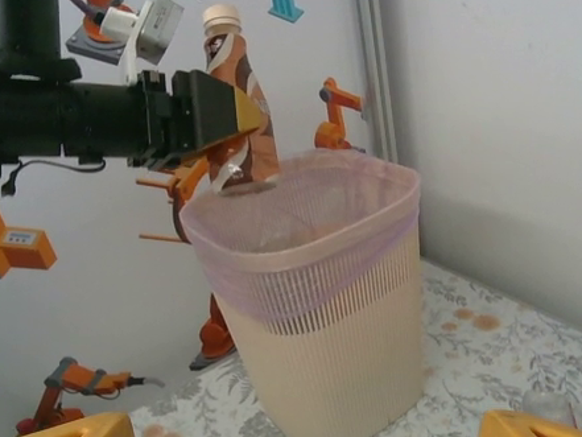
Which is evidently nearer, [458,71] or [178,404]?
[178,404]

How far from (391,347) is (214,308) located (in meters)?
0.386

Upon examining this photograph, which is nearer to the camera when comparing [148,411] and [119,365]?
[148,411]

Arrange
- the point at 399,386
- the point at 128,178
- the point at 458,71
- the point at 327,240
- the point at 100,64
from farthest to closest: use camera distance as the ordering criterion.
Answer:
1. the point at 458,71
2. the point at 128,178
3. the point at 100,64
4. the point at 399,386
5. the point at 327,240

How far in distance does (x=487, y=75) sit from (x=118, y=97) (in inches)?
22.92

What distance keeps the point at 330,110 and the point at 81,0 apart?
41.6 cm

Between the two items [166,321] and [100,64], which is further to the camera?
[166,321]

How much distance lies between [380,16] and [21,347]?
76.4cm

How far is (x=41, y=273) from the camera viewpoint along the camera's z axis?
2.401 ft

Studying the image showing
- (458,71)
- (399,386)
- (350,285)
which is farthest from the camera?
(458,71)

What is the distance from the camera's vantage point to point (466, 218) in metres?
0.931

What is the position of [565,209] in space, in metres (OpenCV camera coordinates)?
(0.395, -0.013, 0.737)

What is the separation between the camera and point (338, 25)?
87.3 centimetres

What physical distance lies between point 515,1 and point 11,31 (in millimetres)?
619

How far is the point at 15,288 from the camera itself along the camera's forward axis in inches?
28.27

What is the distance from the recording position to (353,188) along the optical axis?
70.0cm

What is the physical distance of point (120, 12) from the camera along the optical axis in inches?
16.83

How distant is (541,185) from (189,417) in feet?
2.020

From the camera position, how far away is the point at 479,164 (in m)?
0.856

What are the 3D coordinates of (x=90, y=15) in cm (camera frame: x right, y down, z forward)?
(-25.5, -25.9, 68.1)

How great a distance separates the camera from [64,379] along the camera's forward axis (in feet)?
2.584

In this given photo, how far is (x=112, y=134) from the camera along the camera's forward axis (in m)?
0.396

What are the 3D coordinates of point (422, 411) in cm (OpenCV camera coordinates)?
(17.1, 24.9, 65.3)
